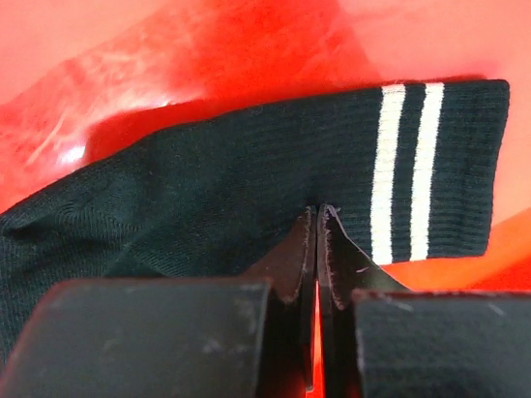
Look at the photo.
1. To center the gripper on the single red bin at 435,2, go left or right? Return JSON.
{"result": "right"}
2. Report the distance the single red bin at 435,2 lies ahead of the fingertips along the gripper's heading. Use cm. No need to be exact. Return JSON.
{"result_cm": 5}
